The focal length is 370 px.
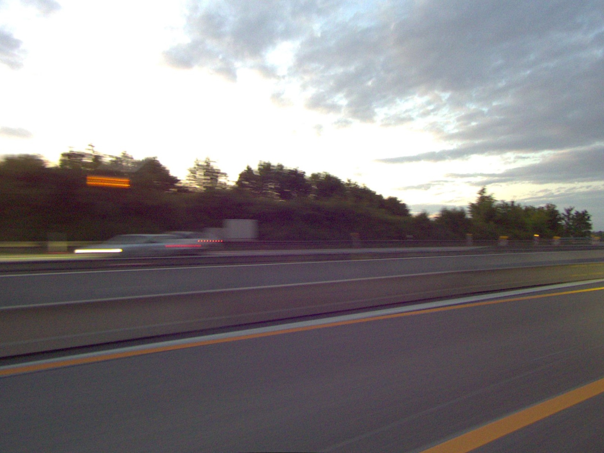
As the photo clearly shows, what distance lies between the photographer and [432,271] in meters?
9.63

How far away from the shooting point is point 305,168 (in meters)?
58.8

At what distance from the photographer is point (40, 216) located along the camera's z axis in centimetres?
2604

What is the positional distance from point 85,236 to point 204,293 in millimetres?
25420

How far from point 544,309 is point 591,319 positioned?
33.3 inches

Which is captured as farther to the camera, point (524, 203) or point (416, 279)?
point (524, 203)

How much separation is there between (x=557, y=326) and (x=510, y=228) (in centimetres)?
6354

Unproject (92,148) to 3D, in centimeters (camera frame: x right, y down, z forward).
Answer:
(-2633, -942, 4554)

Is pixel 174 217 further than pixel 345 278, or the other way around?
pixel 174 217

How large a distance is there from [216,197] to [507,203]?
49898mm

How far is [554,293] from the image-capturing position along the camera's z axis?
31.0 ft

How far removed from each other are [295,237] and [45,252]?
68.1 ft

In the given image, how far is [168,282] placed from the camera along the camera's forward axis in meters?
5.78

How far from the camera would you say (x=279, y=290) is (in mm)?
6041

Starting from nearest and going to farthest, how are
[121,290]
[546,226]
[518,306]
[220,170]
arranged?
[121,290] → [518,306] → [220,170] → [546,226]

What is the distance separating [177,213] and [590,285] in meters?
28.4

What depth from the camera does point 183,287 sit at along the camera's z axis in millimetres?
5947

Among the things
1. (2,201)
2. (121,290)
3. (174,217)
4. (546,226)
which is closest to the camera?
(121,290)

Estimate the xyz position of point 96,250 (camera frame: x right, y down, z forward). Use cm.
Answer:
(-1477, 162, 2596)

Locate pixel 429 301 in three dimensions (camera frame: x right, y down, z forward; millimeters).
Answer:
(2621, 1496, 7805)

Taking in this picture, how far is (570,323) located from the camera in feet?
20.8

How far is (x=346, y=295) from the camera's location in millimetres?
6923

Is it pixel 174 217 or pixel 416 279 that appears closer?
pixel 416 279
